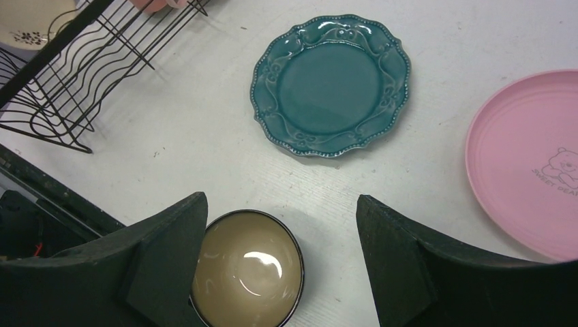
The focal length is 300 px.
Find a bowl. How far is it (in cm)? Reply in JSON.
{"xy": [249, 269], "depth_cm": 34.4}
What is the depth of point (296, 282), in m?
0.292
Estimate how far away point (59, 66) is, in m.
0.537
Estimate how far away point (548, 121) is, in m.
0.313
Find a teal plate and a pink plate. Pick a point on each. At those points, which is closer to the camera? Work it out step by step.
Teal plate: pixel (330, 85), depth ~ 38.8 cm
Pink plate: pixel (525, 163), depth ~ 30.8 cm
Compare the depths: 30.8 < 38.8
Answer: pink plate
